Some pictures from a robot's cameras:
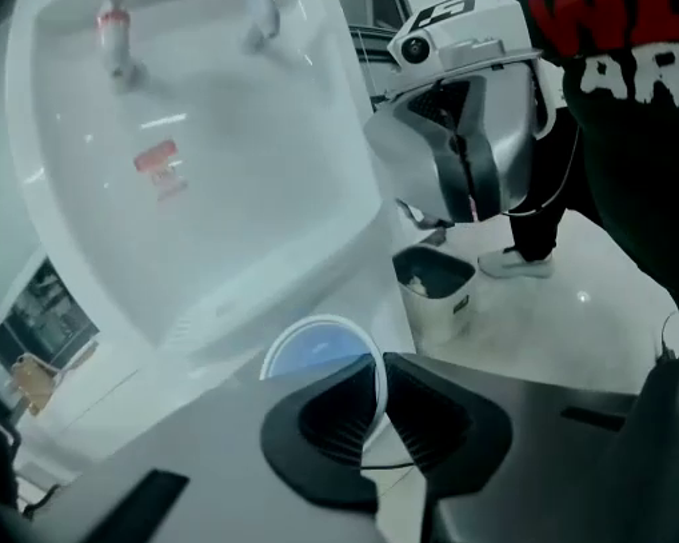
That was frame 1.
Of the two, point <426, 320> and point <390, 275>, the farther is point <426, 320>.
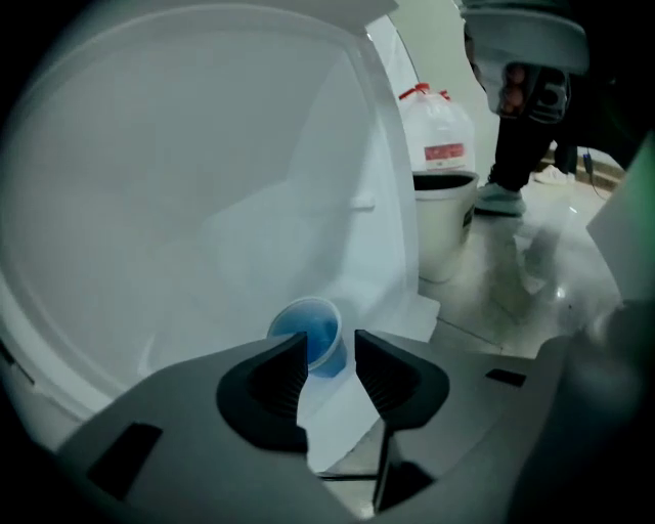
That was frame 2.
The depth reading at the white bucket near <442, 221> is 22.9 cm.
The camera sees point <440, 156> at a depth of 50.4 cm.
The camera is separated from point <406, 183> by 15.3 cm.
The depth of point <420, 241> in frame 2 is 27.5 cm.
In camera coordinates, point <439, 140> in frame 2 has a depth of 45.2 cm.
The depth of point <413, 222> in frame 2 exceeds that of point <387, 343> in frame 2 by 10.9 cm.
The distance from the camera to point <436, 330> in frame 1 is 49.6 cm.
